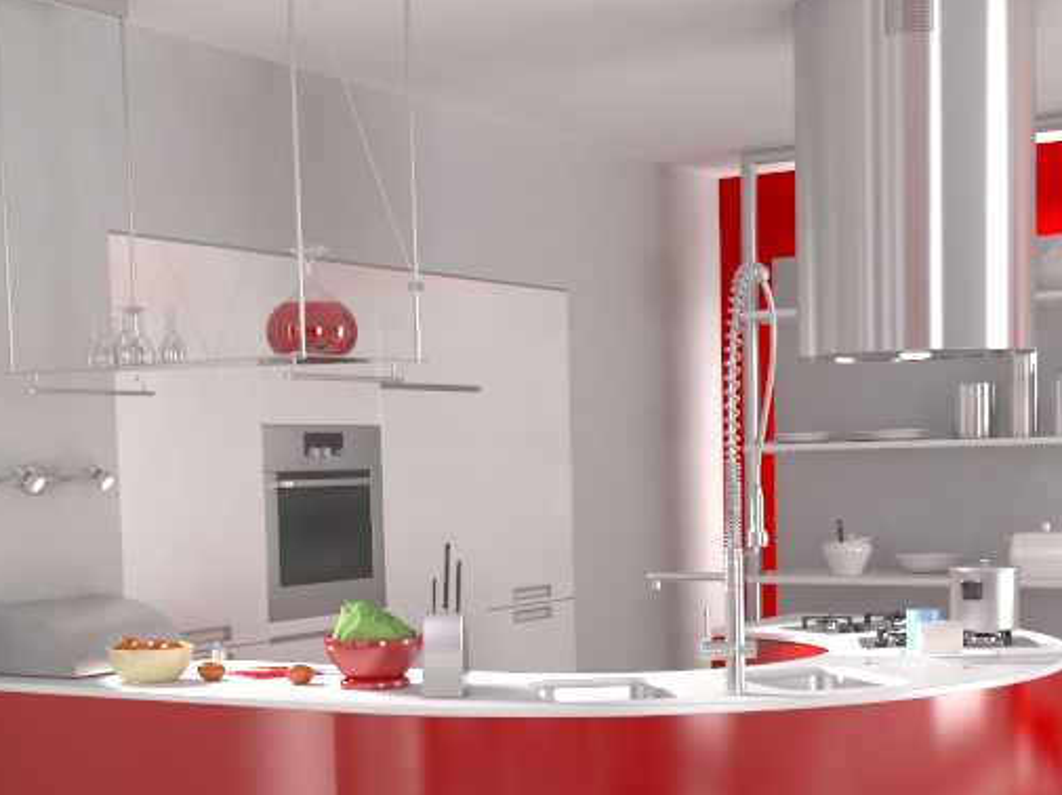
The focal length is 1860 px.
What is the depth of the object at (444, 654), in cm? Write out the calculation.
Opposite edges: (444, 611), (444, 696)
Physical span ≈ 18.6 cm
Span in pixels = 696 - 611 = 85 px
Distance = focal length · physical span / span in pixels = 1860 · 18.6 / 85 = 407.0 cm
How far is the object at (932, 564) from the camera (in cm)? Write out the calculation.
Opposite edges: (895, 560), (962, 560)
Physical span ≈ 26.3 cm
Span in pixels = 962 - 895 = 67 px
Distance = focal length · physical span / span in pixels = 1860 · 26.3 / 67 = 730.1 cm
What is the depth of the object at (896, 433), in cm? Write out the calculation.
Opposite edges: (857, 434), (925, 431)
Physical span ≈ 25.7 cm
Span in pixels = √((925 - 857)² + (434 - 431)²) = 68 px
Distance = focal length · physical span / span in pixels = 1860 · 25.7 / 68 = 703.0 cm
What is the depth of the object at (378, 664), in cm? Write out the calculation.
Opposite edges: (325, 646), (421, 645)
Physical span ≈ 22.0 cm
Span in pixels = √((421 - 325)² + (646 - 645)²) = 96 px
Distance = focal length · physical span / span in pixels = 1860 · 22.0 / 96 = 426.2 cm
